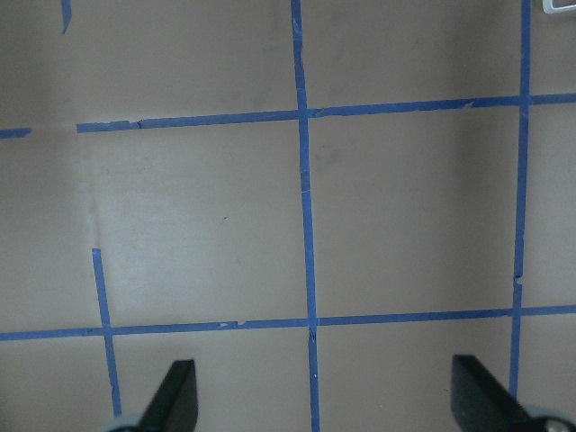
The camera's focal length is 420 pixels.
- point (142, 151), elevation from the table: 0 mm
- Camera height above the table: 468 mm
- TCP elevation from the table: 320 mm
